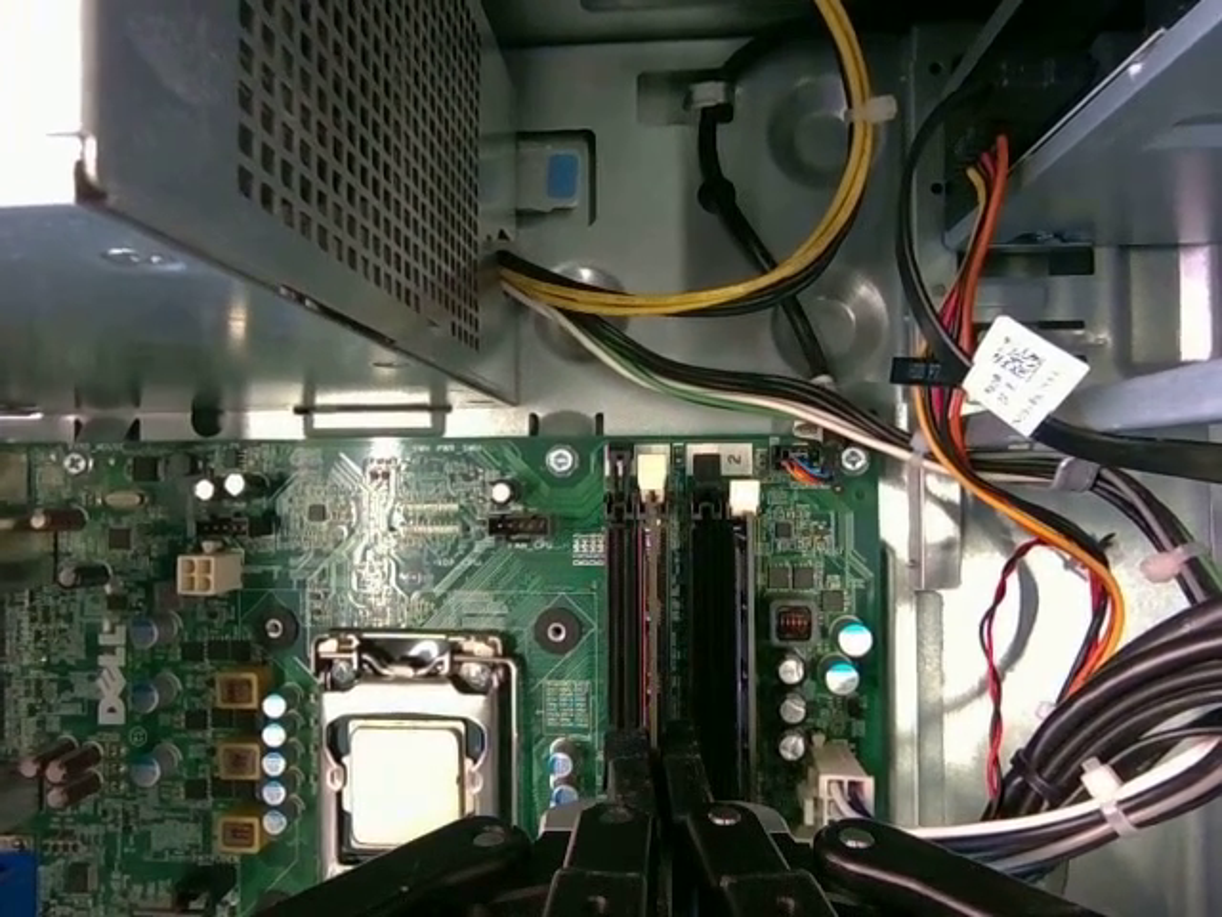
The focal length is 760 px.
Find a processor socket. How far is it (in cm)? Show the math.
Location: (417, 705)
Endpoints: (322, 753), (518, 743)
Size in the image = sqrt((518 - 322)^2 + (753 - 743)^2) = 196 px
True size ≈ 5.0 cm
Depth = focal length * true size / size in the image = 760 * 5.0 / 196 = 19.4 cm
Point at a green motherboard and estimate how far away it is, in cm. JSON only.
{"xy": [201, 593], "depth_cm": 18.8}
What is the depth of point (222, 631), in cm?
19.9
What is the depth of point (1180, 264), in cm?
18.7
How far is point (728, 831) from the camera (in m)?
0.10
